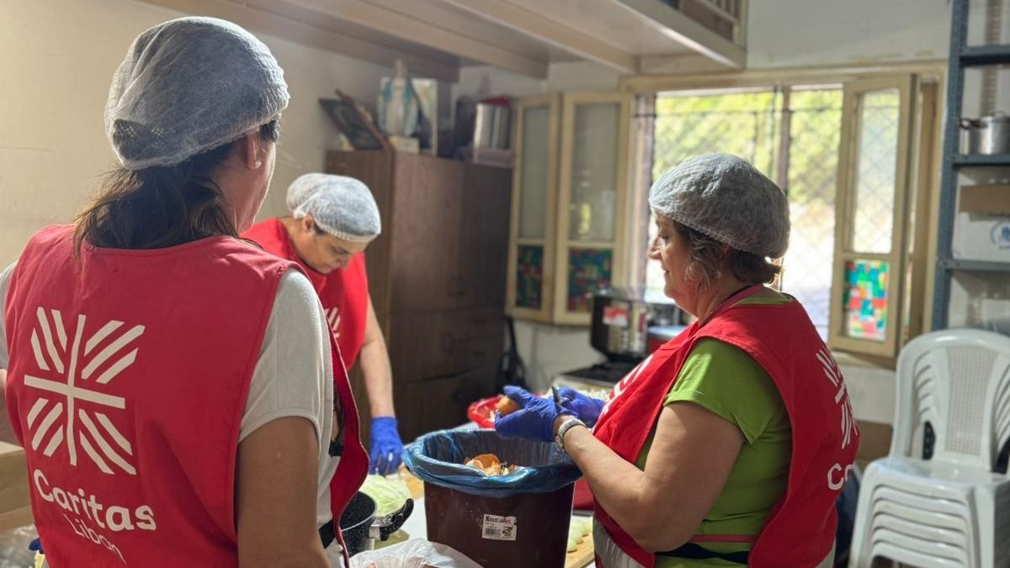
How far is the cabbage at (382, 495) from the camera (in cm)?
192.8
